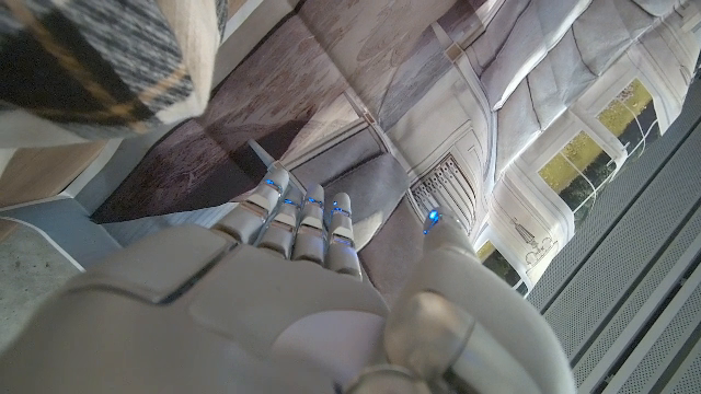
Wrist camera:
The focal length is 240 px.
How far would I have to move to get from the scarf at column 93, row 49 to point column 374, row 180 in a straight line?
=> 40.6 cm
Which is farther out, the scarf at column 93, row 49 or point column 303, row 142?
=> point column 303, row 142
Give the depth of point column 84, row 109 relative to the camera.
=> 9.0 cm
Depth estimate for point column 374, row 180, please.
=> 46.3 cm
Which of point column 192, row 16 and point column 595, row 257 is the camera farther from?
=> point column 595, row 257
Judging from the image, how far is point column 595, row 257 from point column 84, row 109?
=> 168.7 cm
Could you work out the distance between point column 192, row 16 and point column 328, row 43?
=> 34.0 cm
